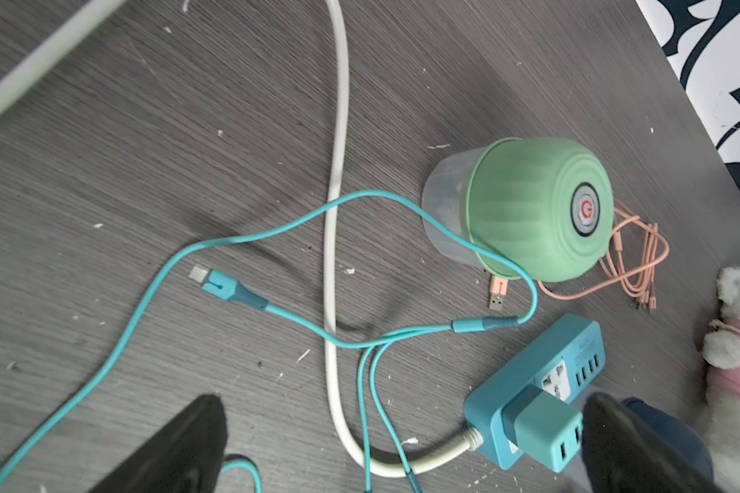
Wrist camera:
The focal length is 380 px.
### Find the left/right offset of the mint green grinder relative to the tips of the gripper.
For the mint green grinder: 2.7 inches right.

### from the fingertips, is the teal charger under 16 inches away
yes

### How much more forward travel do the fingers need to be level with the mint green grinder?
Approximately 4.8 inches.

